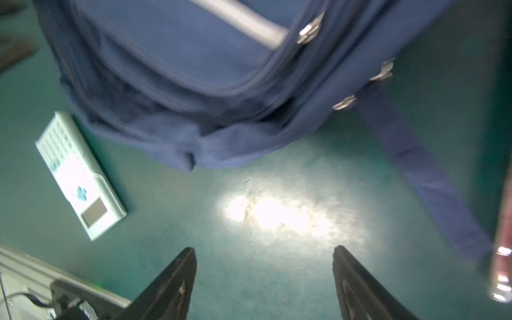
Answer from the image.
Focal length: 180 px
After a 30 cm push forward along its pointing axis, is the end effector still shy of the calculator seen at (80, 177)?
no
Say whether the calculator seen at (80, 177) is left of the gripper.
yes
How far apart sideways are the gripper tips and the backpack strap seen at (416, 166), and in what direction? Measure in centimetres. Count right as positive.
13.1
Along the approach direction, how far is the backpack strap seen at (416, 166) past the fingertips? Measure in centimetres.
6.8
